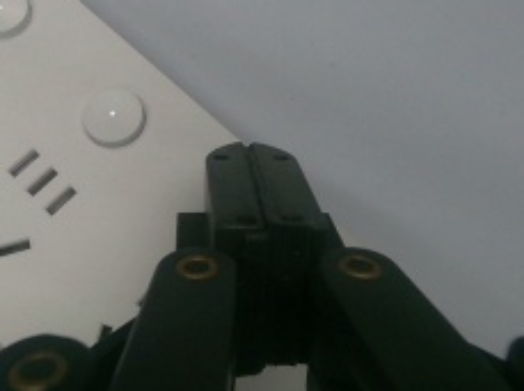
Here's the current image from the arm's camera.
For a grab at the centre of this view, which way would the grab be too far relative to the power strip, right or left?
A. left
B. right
B.
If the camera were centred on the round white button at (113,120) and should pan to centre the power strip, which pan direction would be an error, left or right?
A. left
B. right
B.
